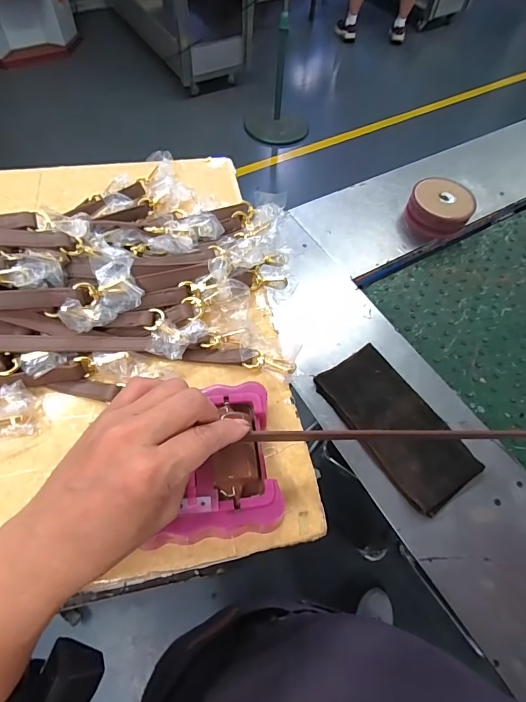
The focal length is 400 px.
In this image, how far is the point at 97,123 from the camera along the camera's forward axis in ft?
7.935

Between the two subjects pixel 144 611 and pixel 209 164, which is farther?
pixel 144 611

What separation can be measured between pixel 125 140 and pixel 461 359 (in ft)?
7.956

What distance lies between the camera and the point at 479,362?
67.0cm

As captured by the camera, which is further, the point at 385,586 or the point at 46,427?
the point at 385,586

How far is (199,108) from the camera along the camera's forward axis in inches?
96.25

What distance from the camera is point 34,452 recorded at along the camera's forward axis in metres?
0.317

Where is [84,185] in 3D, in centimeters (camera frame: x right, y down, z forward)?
(-21.9, -20.3, 49.0)

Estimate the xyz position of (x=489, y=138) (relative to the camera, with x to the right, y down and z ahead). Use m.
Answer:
(0.551, -0.518, 0.970)

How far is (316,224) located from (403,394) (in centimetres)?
38.4

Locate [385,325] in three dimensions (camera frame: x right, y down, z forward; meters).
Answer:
(0.206, -0.043, 0.671)

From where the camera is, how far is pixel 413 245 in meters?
0.783

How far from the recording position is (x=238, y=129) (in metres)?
2.372

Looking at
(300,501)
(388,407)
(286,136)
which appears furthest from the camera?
(286,136)

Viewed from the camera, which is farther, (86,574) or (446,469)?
(446,469)

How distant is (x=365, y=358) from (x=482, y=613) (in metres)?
0.348

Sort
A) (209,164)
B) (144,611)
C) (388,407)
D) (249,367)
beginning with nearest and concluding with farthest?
(249,367), (209,164), (388,407), (144,611)

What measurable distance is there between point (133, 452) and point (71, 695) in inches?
5.98

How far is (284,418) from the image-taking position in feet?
1.130

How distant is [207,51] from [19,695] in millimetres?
2874

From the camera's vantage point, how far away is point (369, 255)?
75.3 centimetres

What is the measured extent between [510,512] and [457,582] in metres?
0.124

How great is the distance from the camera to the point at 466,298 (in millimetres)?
741
